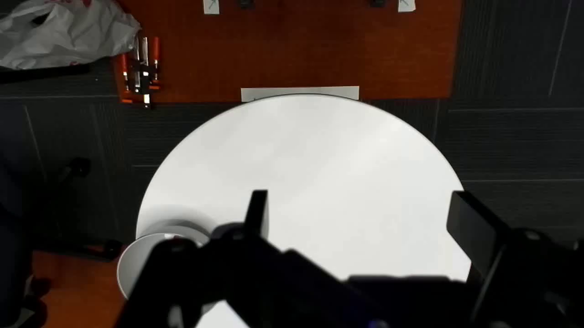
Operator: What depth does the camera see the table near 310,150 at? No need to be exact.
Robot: ~54 cm
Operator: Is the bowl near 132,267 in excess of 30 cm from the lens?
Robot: yes
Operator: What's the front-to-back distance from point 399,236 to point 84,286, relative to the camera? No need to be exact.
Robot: ~91 cm
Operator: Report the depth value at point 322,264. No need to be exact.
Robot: ~62 cm
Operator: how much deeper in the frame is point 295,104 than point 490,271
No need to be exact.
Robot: ~43 cm
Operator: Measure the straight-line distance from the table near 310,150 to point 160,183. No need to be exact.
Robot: ~26 cm
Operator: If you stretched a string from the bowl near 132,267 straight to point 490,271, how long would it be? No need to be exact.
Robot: ~59 cm
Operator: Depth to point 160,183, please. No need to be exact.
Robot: ~56 cm
